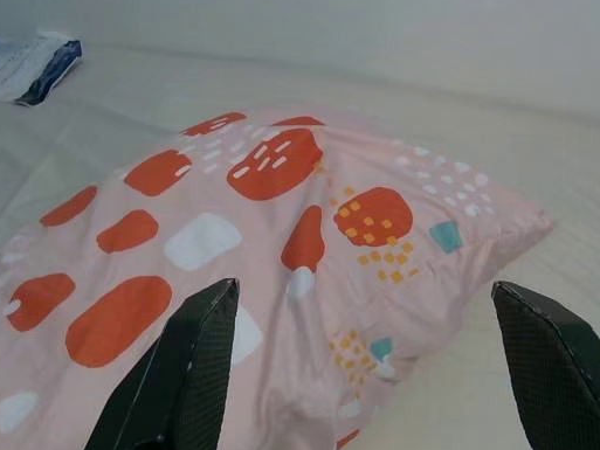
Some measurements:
Q1. Can you tell me which is farther away, the pillow at [247, 249] or the point at [529, 302]?
A1. pillow at [247, 249]

Q2. how far away is the point at [518, 196] from the camera in this shot
I need it in centimeters. Just the number.
A2. 49.5

Q3. closest to cam between the point at [216, 61] and the point at [74, 217]?
A3. point at [74, 217]

Q4. Between the point at [518, 210] and the point at [62, 359], which is nearer the lens?
A4. point at [62, 359]

